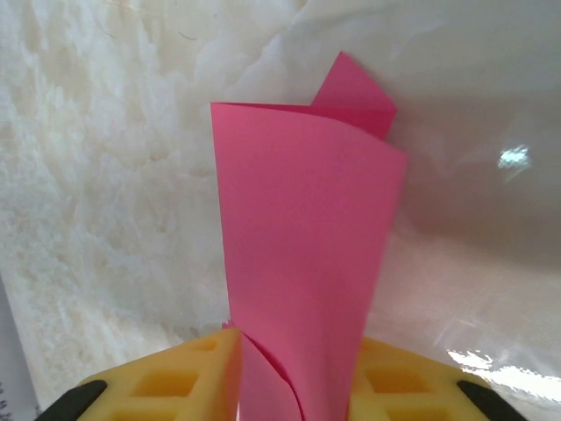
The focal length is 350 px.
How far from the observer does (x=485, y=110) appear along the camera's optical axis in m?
0.10

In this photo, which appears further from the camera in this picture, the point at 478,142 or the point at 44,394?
the point at 44,394

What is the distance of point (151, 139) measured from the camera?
0.20 meters

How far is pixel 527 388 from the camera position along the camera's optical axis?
0.11m

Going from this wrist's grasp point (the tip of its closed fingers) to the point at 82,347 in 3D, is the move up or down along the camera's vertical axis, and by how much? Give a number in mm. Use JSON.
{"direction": "down", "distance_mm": 106}

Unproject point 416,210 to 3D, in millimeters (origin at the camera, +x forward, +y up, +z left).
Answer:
(115, 1, -46)

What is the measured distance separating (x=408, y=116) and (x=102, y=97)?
0.20 metres

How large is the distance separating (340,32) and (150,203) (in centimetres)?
15.1

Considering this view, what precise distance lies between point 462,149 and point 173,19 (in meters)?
0.14

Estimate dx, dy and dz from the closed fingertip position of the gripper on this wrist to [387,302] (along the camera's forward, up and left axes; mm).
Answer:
(37, 2, -40)

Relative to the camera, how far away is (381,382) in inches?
2.79

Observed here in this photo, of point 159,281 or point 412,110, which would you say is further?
point 159,281

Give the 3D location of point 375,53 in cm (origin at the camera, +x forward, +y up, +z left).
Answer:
(11.1, 5.2, -3.1)

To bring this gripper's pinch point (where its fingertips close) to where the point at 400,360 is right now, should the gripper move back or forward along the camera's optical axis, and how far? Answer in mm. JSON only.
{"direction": "back", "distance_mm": 22}

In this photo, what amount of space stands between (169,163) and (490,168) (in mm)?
155

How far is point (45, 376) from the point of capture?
496 mm

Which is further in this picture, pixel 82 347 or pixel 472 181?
pixel 82 347

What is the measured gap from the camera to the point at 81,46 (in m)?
0.22

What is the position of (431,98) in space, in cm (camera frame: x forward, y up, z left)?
(10.4, 3.5, -4.6)

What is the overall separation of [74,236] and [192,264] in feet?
0.54

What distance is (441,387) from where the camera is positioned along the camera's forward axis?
61 millimetres

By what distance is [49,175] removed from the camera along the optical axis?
0.30m

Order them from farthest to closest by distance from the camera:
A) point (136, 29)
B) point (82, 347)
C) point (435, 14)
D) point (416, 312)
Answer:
point (82, 347) → point (136, 29) → point (416, 312) → point (435, 14)

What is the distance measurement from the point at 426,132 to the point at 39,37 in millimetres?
287

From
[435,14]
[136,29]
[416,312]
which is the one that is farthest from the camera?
[136,29]

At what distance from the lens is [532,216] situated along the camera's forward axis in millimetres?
96

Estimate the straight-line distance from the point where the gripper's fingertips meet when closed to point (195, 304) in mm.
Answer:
130
